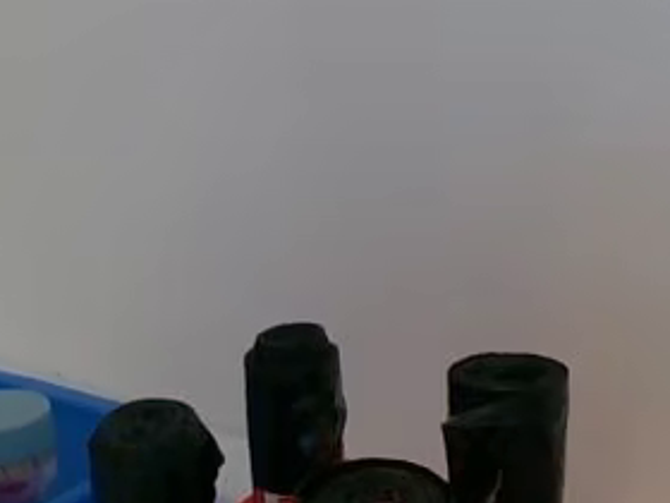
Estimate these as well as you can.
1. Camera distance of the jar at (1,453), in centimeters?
~49.3 cm
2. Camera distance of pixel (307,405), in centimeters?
~38.7 cm
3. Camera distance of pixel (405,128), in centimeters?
~53.0 cm
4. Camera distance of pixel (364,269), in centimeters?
~56.8 cm
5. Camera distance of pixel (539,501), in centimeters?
~35.4 cm
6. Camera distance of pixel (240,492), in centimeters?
~59.1 cm
